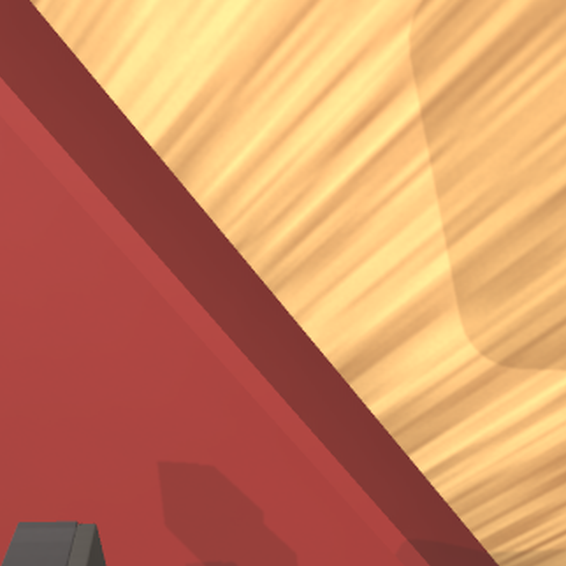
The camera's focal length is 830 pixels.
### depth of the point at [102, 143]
9.1 cm

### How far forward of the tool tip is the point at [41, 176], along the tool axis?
2.7 cm

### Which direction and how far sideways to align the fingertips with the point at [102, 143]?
Left 3.0 cm

